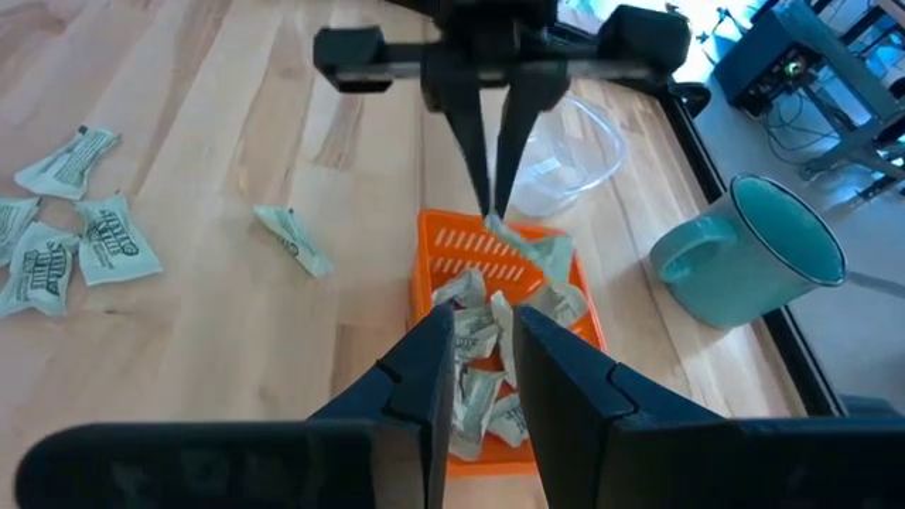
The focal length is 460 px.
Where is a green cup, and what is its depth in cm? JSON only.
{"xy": [740, 260], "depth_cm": 35.3}
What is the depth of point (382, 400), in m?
0.063
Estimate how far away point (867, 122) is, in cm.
267.8
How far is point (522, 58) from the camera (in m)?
0.233
